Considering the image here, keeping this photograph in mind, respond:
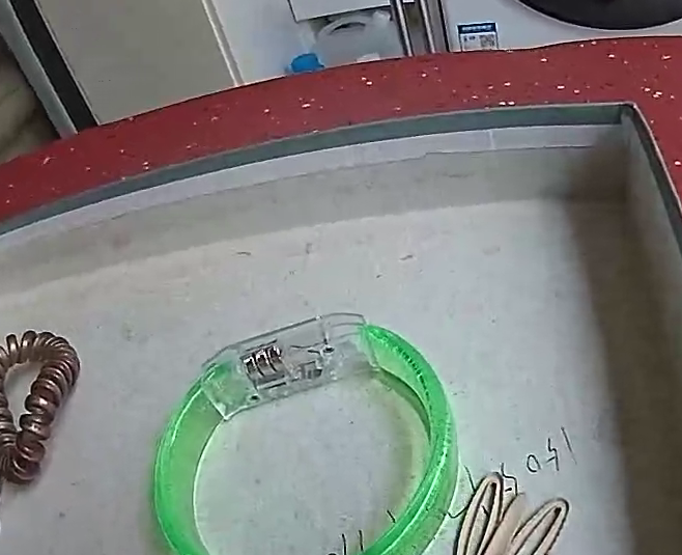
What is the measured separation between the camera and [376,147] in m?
0.20

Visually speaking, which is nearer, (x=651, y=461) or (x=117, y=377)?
(x=651, y=461)

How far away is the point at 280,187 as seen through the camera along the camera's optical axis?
0.708ft

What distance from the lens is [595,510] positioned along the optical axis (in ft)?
0.41

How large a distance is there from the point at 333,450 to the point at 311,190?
0.09m

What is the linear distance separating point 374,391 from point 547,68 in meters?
0.19

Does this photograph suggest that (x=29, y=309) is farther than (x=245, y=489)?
Yes

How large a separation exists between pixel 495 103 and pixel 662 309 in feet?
0.47

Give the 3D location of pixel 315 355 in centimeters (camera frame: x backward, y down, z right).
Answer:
(-16.8, 2.0, -0.7)

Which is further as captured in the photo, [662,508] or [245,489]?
[245,489]

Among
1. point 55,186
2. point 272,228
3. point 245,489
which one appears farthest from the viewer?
point 55,186

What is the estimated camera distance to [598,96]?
9.78 inches

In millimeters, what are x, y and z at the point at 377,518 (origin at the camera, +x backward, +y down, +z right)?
(-138, 55, 8)

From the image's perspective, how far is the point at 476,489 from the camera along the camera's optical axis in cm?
13.5

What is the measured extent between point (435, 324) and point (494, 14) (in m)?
0.99

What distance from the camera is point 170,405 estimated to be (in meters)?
0.18

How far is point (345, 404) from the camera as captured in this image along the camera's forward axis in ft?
0.54

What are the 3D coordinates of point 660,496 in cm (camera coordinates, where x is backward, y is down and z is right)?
(-12.1, 4.6, 7.0)

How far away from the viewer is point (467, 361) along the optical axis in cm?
16.4

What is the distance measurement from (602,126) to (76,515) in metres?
0.19

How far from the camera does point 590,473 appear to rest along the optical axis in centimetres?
13.1

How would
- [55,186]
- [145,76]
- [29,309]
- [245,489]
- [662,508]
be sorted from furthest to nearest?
[145,76] > [55,186] > [29,309] > [245,489] > [662,508]

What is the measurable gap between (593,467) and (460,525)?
0.110 ft
